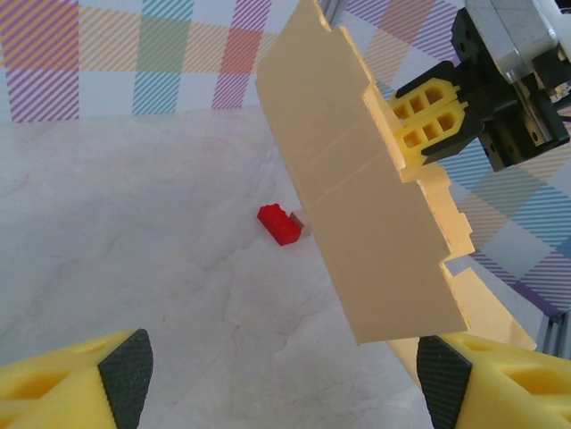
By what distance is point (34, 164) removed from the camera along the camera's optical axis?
440 millimetres

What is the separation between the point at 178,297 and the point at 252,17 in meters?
0.548

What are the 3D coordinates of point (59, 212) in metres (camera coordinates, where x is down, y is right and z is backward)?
(-0.004, -0.255, -0.400)

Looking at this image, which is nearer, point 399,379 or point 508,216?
point 399,379

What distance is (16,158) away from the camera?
43.7 cm

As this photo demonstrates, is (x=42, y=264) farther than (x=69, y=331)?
Yes

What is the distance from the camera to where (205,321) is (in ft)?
1.190

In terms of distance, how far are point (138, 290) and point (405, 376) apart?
311 mm

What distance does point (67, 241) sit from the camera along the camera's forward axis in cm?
37.4

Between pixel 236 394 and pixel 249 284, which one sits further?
pixel 249 284

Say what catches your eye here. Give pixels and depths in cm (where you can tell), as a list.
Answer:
- raised panel [375,224]
- small red brick [281,224]: 49.4 cm

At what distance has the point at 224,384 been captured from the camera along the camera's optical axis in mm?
321

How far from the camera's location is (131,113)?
60.8cm

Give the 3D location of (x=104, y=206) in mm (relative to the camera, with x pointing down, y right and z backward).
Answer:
(-12, -217, -431)

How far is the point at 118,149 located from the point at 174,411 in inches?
15.15

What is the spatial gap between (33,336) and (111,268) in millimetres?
94

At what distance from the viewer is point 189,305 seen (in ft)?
1.214

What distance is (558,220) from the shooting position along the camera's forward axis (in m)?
0.616
